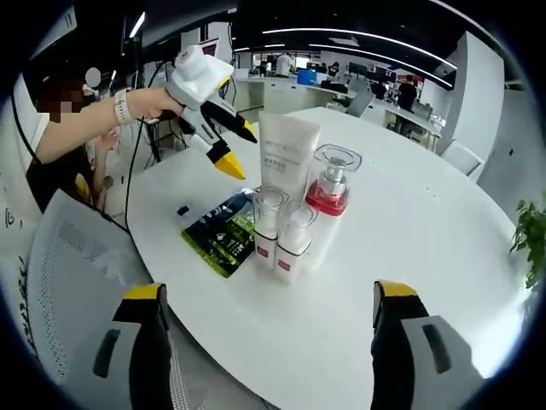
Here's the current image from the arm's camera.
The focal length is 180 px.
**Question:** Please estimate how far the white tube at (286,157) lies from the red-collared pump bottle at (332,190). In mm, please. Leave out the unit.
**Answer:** 49

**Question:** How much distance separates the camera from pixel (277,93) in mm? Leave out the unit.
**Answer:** 2445

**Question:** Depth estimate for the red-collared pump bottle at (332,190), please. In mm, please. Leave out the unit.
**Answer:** 145

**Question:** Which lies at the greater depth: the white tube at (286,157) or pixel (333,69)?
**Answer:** pixel (333,69)

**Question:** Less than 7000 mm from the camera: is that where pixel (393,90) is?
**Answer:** yes

